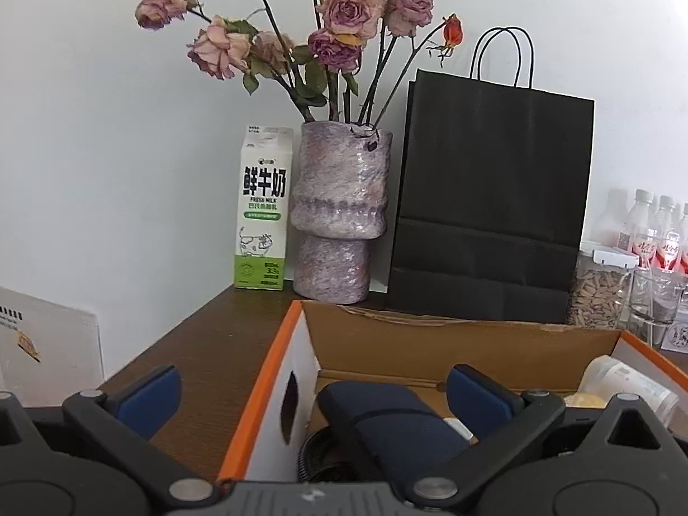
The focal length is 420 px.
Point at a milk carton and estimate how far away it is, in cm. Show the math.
Location: (266, 154)
Opposite edges: (257, 288), (268, 127)
Apparent size = √((268 - 257)² + (288 - 127)²) = 161 px
True size ≈ 23.3 cm
Distance from the camera = focal length × true size / apparent size = 420 × 23.3 / 161 = 60.8 cm
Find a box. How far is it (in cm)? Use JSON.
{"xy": [322, 344], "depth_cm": 36.4}
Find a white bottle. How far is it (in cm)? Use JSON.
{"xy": [667, 235], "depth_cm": 50.8}
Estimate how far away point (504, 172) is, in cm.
49.6
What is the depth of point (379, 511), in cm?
5.4
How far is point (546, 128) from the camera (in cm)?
46.8
